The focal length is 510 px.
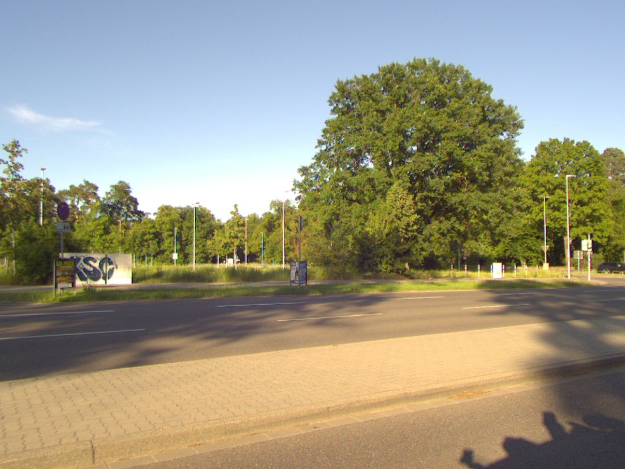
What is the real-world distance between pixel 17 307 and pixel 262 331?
24.0 feet

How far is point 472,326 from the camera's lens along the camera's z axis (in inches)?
364

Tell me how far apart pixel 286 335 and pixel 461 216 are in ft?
171

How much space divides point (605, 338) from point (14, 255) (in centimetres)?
2271

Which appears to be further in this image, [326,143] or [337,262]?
[326,143]

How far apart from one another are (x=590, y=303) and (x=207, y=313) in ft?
36.2

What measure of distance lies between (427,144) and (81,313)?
4772 centimetres

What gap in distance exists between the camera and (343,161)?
55.8 metres

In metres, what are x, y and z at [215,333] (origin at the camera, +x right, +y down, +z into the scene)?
(-1.70, 1.66, 8.75)

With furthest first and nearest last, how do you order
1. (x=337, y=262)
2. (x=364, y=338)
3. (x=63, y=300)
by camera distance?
(x=337, y=262) → (x=63, y=300) → (x=364, y=338)

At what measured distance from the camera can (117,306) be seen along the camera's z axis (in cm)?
1281

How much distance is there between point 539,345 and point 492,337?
73 centimetres

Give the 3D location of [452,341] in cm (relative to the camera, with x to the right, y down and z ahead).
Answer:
(203, 150, 753)

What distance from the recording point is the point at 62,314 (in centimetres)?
1100

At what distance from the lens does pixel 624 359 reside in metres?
7.32

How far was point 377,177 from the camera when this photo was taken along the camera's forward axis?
1747 inches

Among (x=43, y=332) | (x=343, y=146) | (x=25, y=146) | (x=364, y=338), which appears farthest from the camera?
(x=343, y=146)

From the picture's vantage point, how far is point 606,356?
711cm

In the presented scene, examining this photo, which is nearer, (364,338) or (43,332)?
(364,338)

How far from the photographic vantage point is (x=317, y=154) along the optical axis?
52.6 meters

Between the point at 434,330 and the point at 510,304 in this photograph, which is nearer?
the point at 434,330

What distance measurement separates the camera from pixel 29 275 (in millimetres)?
21735

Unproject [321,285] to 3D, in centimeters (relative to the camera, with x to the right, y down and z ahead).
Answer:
(35, 202, 2096)
